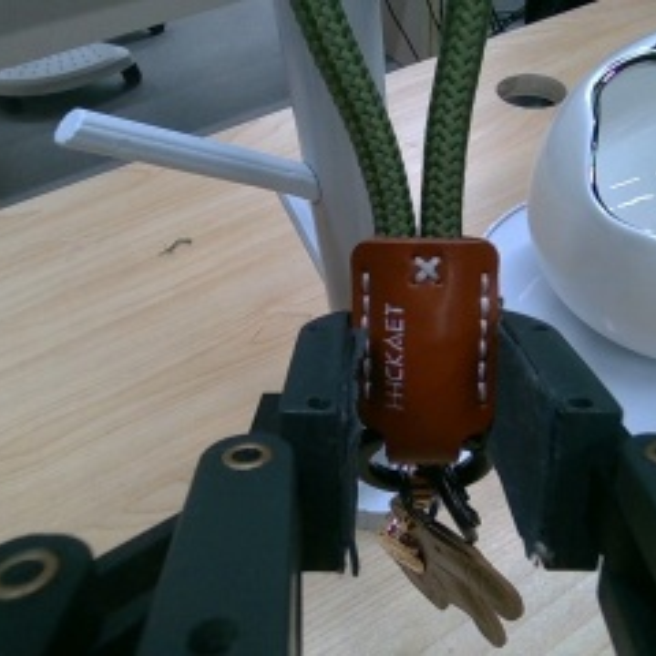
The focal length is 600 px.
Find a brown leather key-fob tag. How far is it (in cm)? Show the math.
Pixel: (427, 307)
Edges: (426, 239), (426, 463)
Size in the image = 463 − 239 = 224 px
Physical size ≈ 3.5 cm
Depth = focal length × physical size ÷ size in the image = 600 × 3.5 ÷ 224 = 9.4 cm
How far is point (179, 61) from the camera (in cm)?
185.5
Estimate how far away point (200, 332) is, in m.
0.290
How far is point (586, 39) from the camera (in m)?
0.464
